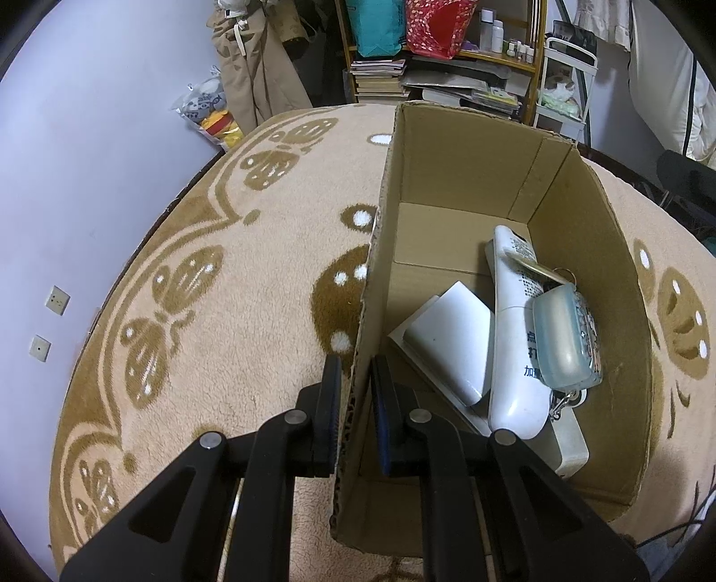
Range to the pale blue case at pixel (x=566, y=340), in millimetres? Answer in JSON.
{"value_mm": 100}
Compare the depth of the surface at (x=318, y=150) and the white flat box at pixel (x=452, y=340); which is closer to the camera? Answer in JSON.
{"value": "white flat box at pixel (x=452, y=340)"}
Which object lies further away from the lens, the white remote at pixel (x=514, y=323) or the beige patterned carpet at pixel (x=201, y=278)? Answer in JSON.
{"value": "beige patterned carpet"}
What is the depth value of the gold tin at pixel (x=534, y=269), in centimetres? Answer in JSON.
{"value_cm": 14.2}
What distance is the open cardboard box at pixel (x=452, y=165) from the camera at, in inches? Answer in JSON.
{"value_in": 7.9}
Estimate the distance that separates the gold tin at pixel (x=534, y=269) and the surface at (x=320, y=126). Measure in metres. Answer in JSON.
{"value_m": 0.390}
